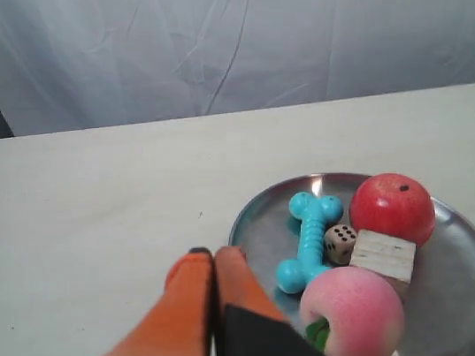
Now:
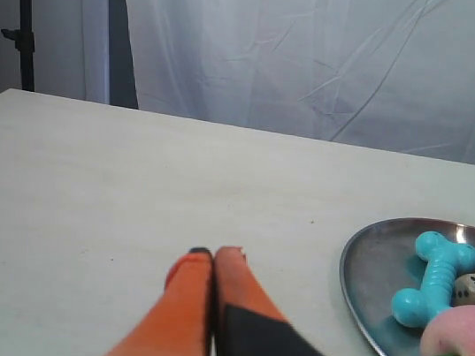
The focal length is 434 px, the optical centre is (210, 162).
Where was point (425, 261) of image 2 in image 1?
[300, 221]
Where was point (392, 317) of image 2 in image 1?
[278, 288]
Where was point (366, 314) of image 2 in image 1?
hidden
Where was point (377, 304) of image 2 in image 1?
[265, 279]
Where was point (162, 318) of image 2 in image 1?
on the gripper
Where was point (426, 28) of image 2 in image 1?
out of view
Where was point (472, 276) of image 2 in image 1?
[336, 229]
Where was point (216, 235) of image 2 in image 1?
[112, 260]
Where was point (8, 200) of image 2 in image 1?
out of view
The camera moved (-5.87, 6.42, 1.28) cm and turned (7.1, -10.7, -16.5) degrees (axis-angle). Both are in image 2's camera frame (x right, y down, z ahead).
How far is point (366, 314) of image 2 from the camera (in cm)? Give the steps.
Match in image 1: hidden, so can't triangulate
Estimated depth ≈ 37.4 cm
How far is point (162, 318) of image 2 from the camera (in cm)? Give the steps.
Match in image 1: it moves with the camera, so can't triangulate
Estimated depth ≈ 8.0 cm
